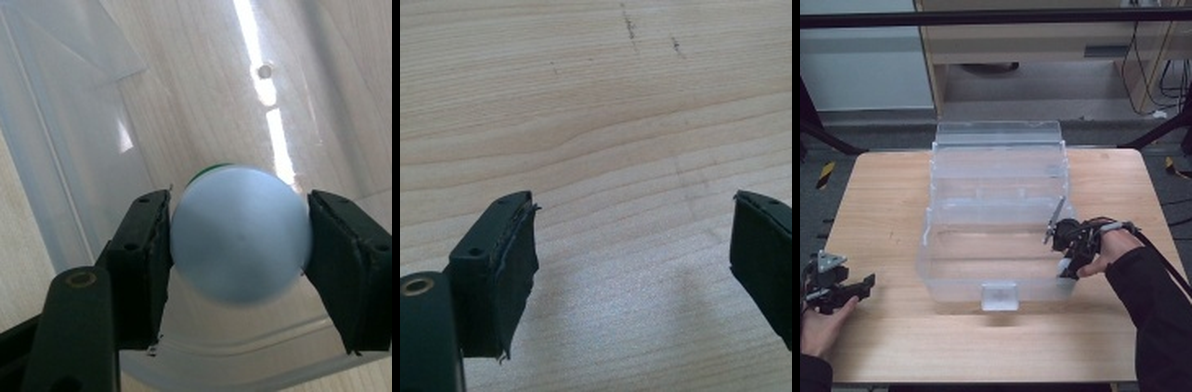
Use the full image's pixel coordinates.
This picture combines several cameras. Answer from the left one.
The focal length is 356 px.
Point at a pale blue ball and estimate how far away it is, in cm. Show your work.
Pixel: (240, 245)
Edges: (240, 165), (240, 304)
Apparent size = 304 - 165 = 139 px
Actual size ~ 3.5 cm
Distance from the camera = focal length * actual size / apparent size = 356 * 3.5 / 139 = 9.0 cm
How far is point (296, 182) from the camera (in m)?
0.17
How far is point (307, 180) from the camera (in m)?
0.17
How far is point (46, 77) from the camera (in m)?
0.17
